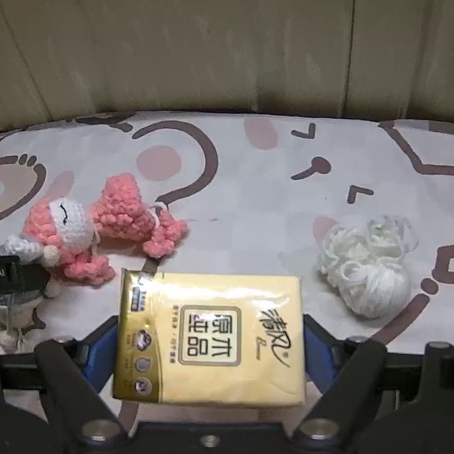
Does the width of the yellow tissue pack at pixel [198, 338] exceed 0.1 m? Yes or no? no
